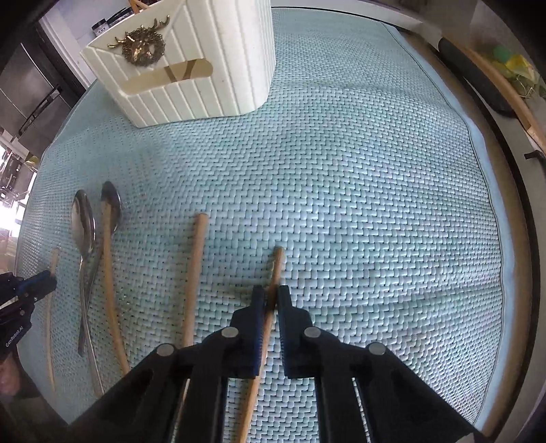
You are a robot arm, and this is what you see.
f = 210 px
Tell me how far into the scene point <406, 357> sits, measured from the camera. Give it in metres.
It's about 0.101 metres away.
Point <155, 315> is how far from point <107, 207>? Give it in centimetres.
About 10.1 centimetres.
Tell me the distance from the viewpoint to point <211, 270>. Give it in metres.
About 0.126 metres from the camera.
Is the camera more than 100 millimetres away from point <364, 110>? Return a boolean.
true
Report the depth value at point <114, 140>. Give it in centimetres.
17.5 centimetres.
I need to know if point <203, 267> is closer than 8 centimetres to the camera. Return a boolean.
false
